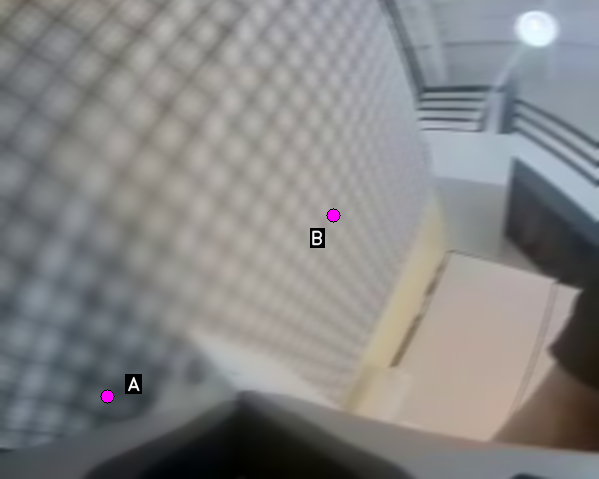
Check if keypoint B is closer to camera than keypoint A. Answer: no
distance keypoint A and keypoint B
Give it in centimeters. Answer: 85.1
